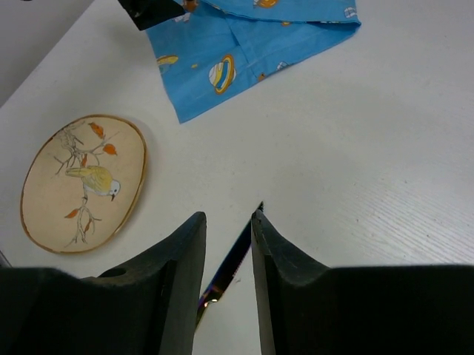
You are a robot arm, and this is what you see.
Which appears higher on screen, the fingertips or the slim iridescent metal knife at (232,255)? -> In the photo, the fingertips appear higher than the slim iridescent metal knife at (232,255).
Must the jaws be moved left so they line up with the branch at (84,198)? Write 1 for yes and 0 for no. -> 1
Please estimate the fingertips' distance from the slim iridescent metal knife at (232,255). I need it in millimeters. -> Around 184 millimeters to the slim iridescent metal knife at (232,255).
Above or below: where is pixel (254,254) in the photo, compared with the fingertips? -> Pixel (254,254) appears below the fingertips in the photo.
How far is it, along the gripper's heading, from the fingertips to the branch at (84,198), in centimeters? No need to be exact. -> Close to 15 centimeters.
